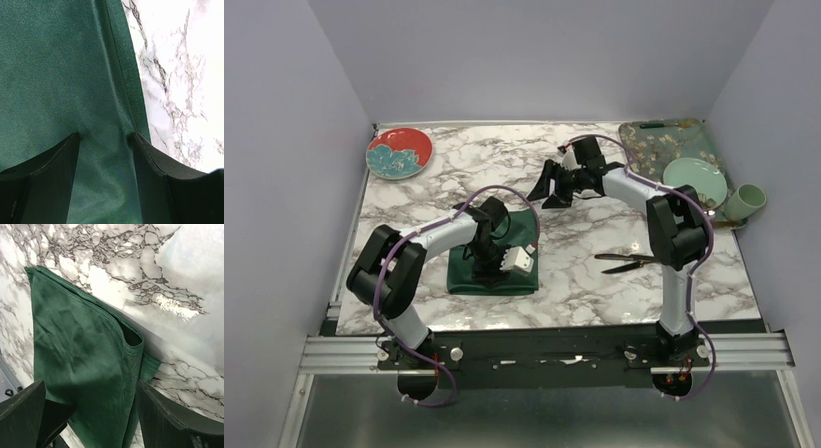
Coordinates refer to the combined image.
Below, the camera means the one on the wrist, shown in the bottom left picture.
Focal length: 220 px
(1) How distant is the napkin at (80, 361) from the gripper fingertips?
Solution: About 14.1 cm
